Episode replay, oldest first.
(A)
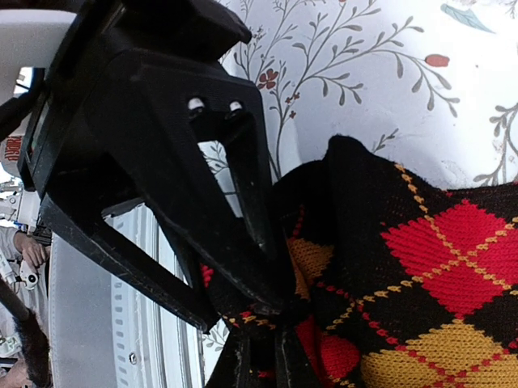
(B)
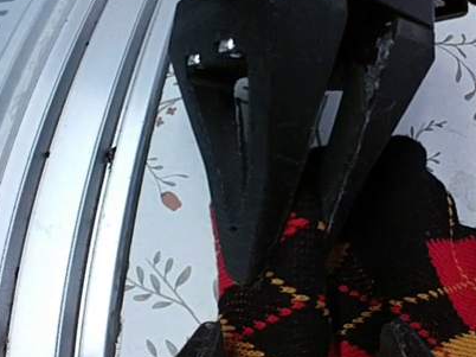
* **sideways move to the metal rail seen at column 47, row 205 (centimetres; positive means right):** -9.7
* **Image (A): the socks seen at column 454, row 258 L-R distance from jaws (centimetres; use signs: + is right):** +5.5
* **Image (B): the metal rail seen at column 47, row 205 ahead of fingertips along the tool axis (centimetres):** 4.6
